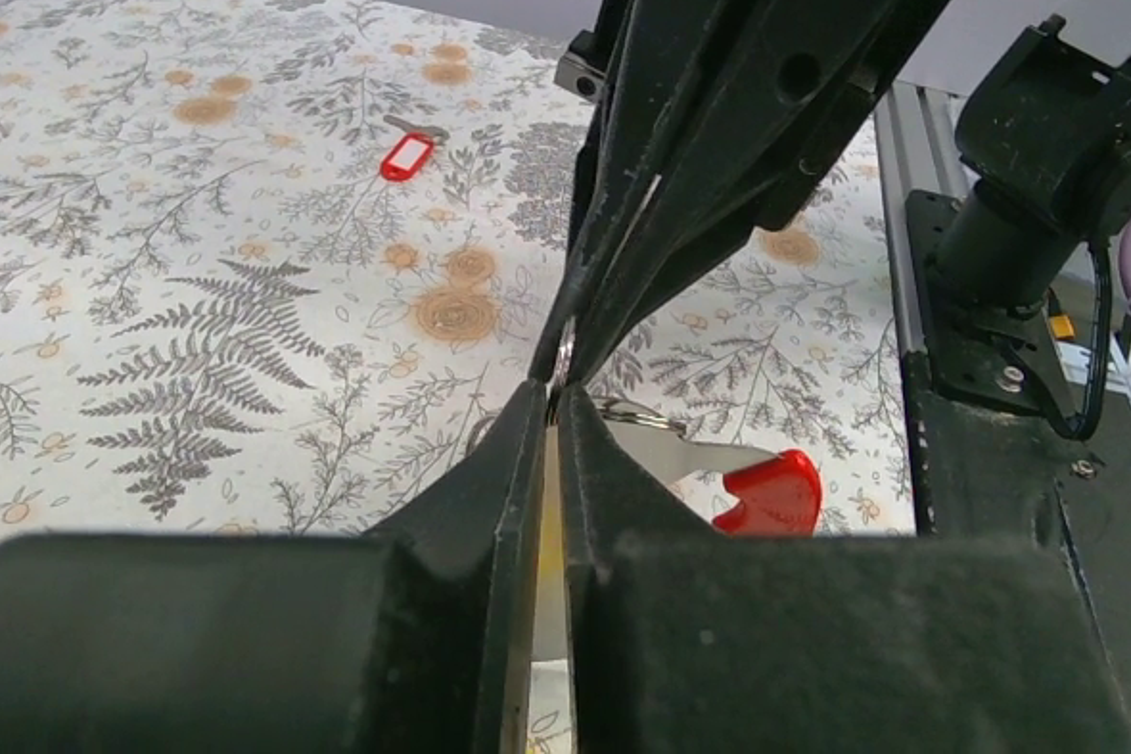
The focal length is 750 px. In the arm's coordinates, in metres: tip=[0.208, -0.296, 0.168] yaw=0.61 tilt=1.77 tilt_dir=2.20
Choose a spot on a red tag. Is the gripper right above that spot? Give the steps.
Red tag: pixel (413, 150)
Where the gripper would land: (496, 722)
Error right in the image ≈ -0.080 m
Error up in the image ≈ 0.344 m
Image right, in the arm's axes = (cos(yaw), sin(yaw)) = (cos(0.61), sin(0.61)) = (0.820, 0.573)
Image up, in the arm's axes = (-sin(yaw), cos(yaw)) = (-0.573, 0.820)
Move = error right × image right + error up × image up = -0.080 × (0.820, 0.573) + 0.344 × (-0.573, 0.820) = (-0.263, 0.236) m
Target = tip + move = (0.208, -0.296) + (-0.263, 0.236) = (-0.055, -0.060) m
Length of the move = √((-0.263)² + 0.236²) = 0.353 m
Lined up (within 0.02 m)? 0.353 ≥ 0.02, so no
